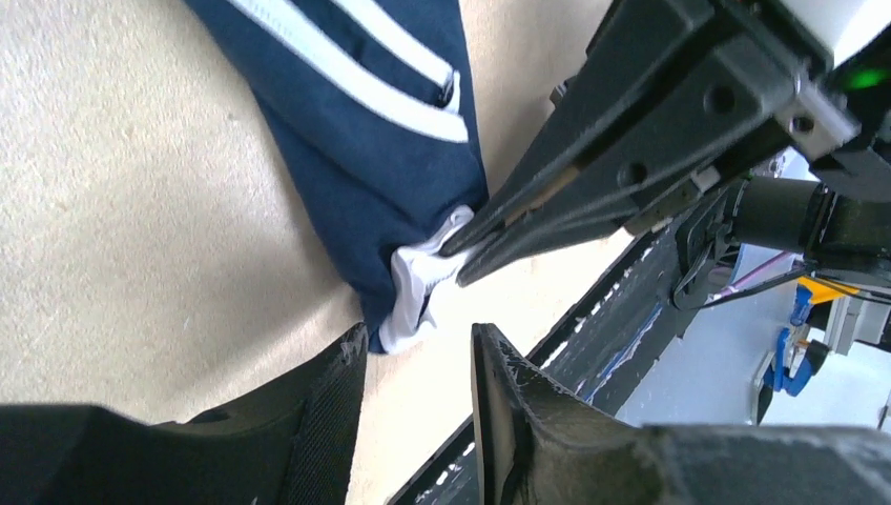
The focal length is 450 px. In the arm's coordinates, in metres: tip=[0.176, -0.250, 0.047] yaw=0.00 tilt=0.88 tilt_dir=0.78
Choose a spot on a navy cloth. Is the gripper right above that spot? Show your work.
Navy cloth: pixel (385, 178)
Where the gripper would land: (372, 304)
Gap right in the image: about 0.002 m
Gap up in the image: about 0.048 m
Image right, in the arm's axes = (cos(yaw), sin(yaw)) = (cos(0.00), sin(0.00)) = (1.000, 0.000)
Image up, in the arm's axes = (-sin(yaw), cos(yaw)) = (0.000, 1.000)
Move = gap right * image right + gap up * image up = 0.002 * (1.000, 0.000) + 0.048 * (0.000, 1.000) = (0.002, 0.048) m
Target = tip + move = (0.176, -0.250) + (0.002, 0.048) = (0.178, -0.202) m
Distance to move = sqrt(0.002^2 + 0.048^2) = 0.048 m
Lined up (within 0.02 m)? 0.048 >= 0.02, so no
